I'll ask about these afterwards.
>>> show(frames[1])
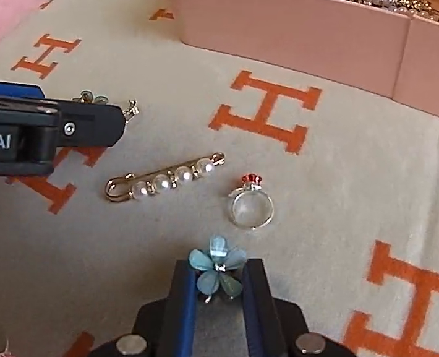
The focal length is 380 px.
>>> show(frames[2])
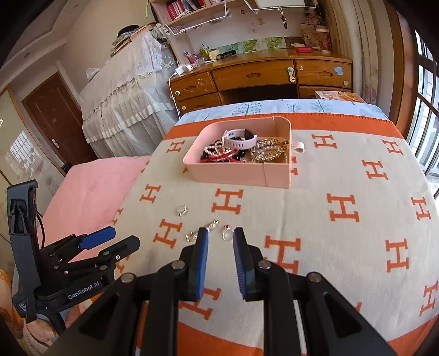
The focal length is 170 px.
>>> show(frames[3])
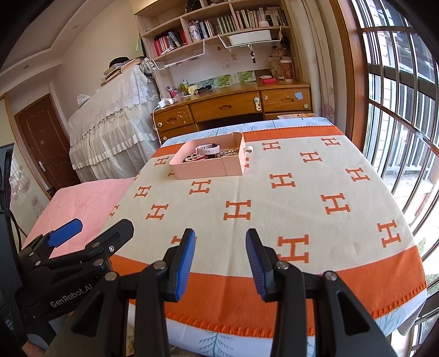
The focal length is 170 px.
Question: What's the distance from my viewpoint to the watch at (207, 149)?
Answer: Maybe 40.4 centimetres.

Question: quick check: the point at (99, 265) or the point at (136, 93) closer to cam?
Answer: The point at (99, 265) is nearer the lens.

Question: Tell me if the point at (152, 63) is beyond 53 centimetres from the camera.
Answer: yes

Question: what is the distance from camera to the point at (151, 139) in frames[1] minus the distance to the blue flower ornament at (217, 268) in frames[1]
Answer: About 5.4 centimetres.

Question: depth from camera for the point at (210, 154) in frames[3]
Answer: The depth is 41.1 centimetres.

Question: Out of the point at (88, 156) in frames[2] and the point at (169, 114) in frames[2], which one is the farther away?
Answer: the point at (88, 156) in frames[2]

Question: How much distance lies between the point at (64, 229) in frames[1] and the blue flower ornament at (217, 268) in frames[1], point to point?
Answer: About 7.3 centimetres apart.

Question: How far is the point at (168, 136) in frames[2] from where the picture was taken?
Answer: Maybe 46.7 centimetres.

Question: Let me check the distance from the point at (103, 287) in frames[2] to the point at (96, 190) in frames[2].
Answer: Roughly 83.1 centimetres in a straight line.

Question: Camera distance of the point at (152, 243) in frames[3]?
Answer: Estimated at 27.7 centimetres.

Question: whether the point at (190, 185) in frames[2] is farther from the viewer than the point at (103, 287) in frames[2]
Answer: yes

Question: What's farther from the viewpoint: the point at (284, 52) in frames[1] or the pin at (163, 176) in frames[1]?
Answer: Looks like the point at (284, 52) in frames[1].

